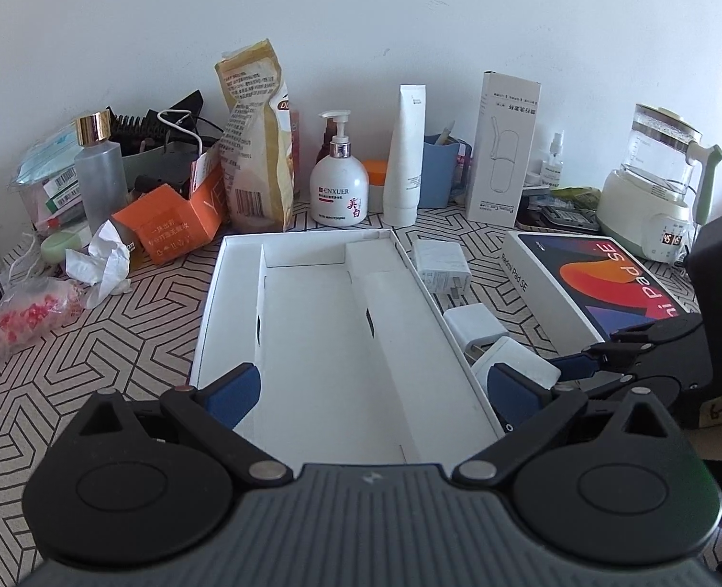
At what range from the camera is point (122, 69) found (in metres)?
0.394

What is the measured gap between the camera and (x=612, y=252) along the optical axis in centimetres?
36.1

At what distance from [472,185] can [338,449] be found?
40.0 cm

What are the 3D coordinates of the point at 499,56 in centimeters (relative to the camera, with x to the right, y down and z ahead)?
(21.7, -37.3, 44.3)

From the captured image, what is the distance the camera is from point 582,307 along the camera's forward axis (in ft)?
0.882

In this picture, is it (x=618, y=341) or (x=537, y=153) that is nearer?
(x=618, y=341)

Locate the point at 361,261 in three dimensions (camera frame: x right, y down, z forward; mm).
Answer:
(1, -30, 335)

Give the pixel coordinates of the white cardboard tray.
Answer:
(318, 332)

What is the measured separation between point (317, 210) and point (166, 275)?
0.668ft

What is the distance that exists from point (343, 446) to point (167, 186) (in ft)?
0.901

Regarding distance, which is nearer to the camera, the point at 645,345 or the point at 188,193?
the point at 645,345

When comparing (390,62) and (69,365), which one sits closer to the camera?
(69,365)

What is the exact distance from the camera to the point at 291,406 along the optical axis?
229mm

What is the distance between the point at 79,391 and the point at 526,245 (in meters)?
0.449

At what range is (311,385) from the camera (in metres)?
0.245

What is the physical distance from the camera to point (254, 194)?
0.357m

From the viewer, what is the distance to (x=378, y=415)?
22.8 cm

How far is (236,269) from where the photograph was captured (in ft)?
1.003
